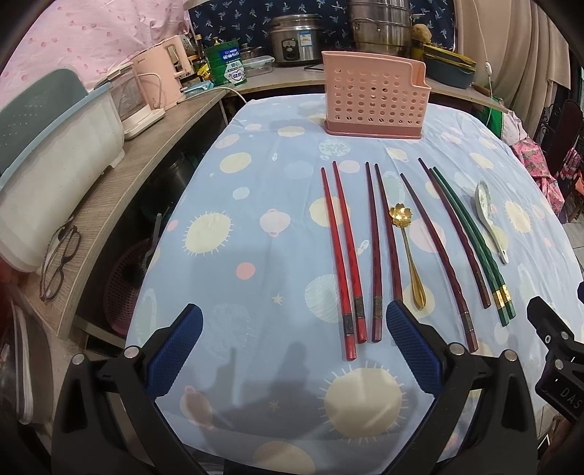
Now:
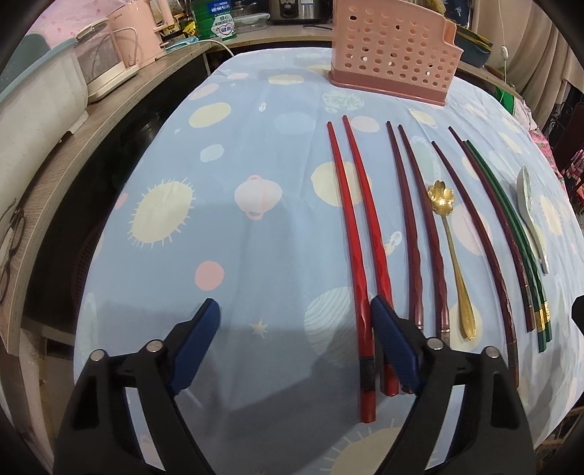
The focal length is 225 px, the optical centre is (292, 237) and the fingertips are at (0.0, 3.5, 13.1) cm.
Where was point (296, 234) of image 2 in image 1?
[300, 244]
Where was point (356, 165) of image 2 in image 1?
[340, 198]
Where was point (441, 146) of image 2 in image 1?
[407, 176]
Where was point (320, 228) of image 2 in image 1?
[315, 240]
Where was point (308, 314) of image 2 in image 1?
[307, 290]
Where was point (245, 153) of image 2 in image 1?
[265, 193]
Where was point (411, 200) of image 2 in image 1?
[377, 218]
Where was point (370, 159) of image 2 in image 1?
[350, 192]
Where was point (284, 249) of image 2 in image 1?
[293, 254]
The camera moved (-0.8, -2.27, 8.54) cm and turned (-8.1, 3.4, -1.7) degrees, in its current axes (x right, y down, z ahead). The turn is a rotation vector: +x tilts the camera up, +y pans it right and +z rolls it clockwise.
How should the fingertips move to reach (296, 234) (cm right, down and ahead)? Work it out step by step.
In image 1: (300, 244)
Lens distortion: small
Corrected for the turn = (300, 244) rotated by (8.1, -3.4, 1.7) degrees = (287, 212)
Shift in y = 212 - 234 = -22 px
Pixels from centre = 212 - 237 = -25 px
Depth = (focal length · move down - pixels from centre · move ahead) / shift = (225 · (-2.27) - (-25) · 8.54) / (-22) = (-510.75 - (-213.5)) / (-22) = -297.25 / (-22) = 13.5 cm
Right of the camera = (x - centre x) · depth / focal length = (296 - 292) · 13.5 / 225 = 0.2 cm
Down from the camera = (y - centre y) · depth / focal length = (234 - 237) · 13.5 / 225 = -0.2 cm
Offset = (right, down, depth) - fingertips = (0.2, -0.2, 13.5) - (0.0, 3.5, 13.1) = (0.2, -3.7, 0.4) cm
Between the fingers? no
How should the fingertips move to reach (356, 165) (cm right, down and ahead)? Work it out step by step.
In image 1: (340, 198)
Lens distortion: too large to triangulate
Estimated depth ≈ 16.9 cm
Right of the camera ≈ 5.1 cm
Down from the camera ≈ -5.7 cm
Offset = (right, down, depth) - fingertips = (5.1, -5.7, 16.9) - (0.0, 3.5, 13.1) = (5.1, -9.2, 3.8) cm
Between the fingers? no
